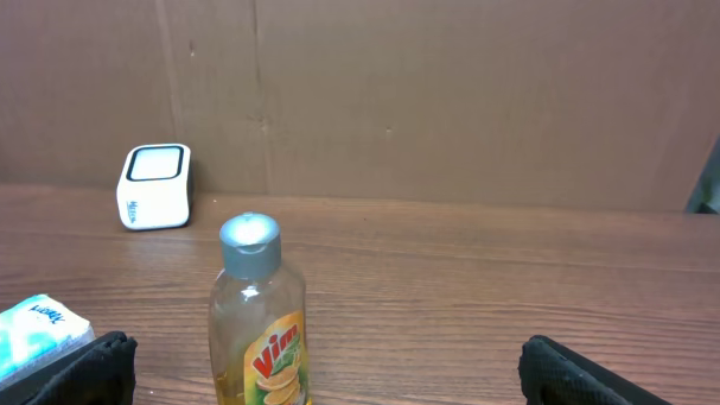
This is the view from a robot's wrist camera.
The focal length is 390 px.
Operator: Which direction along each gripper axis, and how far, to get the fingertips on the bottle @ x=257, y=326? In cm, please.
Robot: 4.3 left, 7.0 down, 9.0 forward
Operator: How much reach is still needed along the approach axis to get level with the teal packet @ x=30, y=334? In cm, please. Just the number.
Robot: 8.2
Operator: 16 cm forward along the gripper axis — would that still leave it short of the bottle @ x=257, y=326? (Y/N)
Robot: N.
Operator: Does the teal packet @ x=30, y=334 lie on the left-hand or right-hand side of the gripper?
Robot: left
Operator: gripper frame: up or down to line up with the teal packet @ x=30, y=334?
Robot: down
